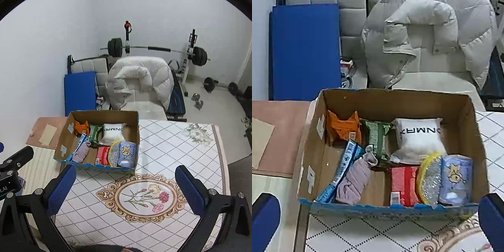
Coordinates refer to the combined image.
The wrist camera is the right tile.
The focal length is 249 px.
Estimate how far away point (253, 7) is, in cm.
76.7
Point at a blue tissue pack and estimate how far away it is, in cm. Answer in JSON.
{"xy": [452, 178], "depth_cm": 47.4}
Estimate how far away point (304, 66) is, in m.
0.977
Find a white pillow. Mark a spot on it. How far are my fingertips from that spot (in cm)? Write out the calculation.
Where the fingertips would meet: at (378, 187), depth ~ 13.1 cm
White pillow: at (418, 138), depth ~ 51.8 cm
Ahead = object depth - fingertip depth = 51.8 - 13.1 = 38.7 cm
Right of the fingertips ~ 8.4 cm
Down from the fingertips ~ -0.2 cm
Distance = sqrt(ahead**2 + right**2 + down**2) = sqrt(38.7**2 + 8.4**2 + (-0.2)**2) = 39.6 cm
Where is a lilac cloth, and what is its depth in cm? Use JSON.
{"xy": [354, 182], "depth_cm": 47.2}
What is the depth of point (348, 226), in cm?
47.2
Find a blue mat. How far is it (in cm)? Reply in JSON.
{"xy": [303, 51], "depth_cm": 96.6}
